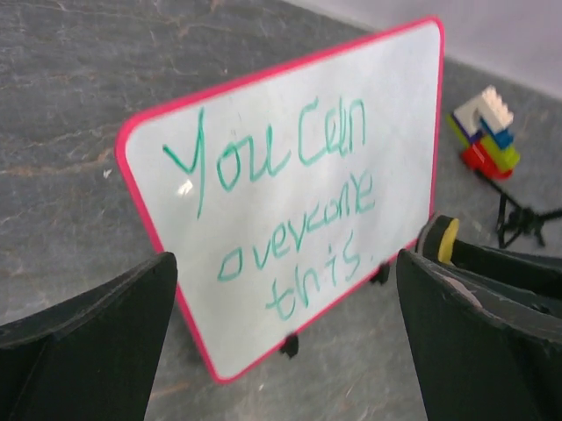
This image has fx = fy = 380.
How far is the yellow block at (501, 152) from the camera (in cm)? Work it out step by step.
True size ~ 6.3 cm
Opposite edges: (490, 136), (513, 168)
Size in the image = sqrt((513 - 490)**2 + (168 - 136)**2) = 39 px
Distance from the camera = focal length * true size / size in the image = 380 * 6.3 / 39 = 61.4 cm
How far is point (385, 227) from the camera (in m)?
0.456
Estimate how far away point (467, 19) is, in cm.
64.0
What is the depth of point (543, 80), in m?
0.777
